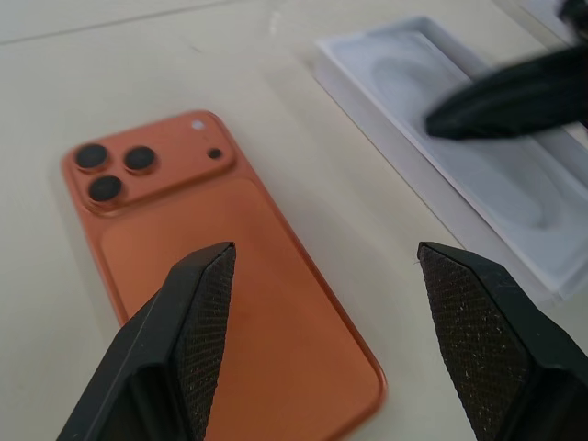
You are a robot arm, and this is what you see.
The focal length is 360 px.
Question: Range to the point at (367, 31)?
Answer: Close to 0.233 metres.

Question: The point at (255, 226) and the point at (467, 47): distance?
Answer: 0.202 metres or so.

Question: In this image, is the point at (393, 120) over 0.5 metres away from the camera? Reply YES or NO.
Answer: NO

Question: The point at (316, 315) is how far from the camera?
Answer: 0.144 metres, roughly.

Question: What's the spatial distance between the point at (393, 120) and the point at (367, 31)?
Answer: About 0.083 metres, straight-line.

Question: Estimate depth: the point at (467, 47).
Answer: About 0.246 metres from the camera.

